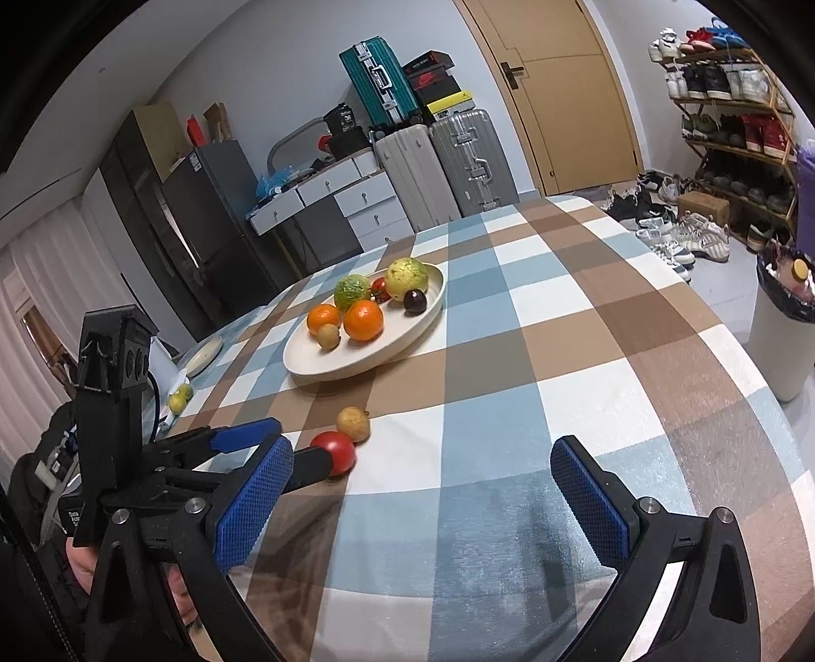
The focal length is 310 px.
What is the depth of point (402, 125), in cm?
143.1
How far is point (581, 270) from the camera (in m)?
0.277
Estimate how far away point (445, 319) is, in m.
0.305
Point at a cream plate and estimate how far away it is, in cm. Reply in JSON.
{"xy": [304, 359], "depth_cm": 34.0}
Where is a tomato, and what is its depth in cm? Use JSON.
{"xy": [337, 444], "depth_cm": 19.2}
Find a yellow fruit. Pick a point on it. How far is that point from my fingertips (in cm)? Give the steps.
Where the fingertips would meet: pixel (424, 439), depth ≈ 12.9 cm
Yellow fruit: pixel (352, 421), depth ≈ 20.8 cm
Forward = object depth - fingertip depth = 20.8 - 12.9 = 7.9 cm
Right of the fingertips ≈ -4.9 cm
Down from the fingertips ≈ 1.1 cm
Distance = sqrt(forward^2 + right^2 + down^2) = sqrt(7.9^2 + (-4.9)^2 + 1.1^2) = 9.4 cm
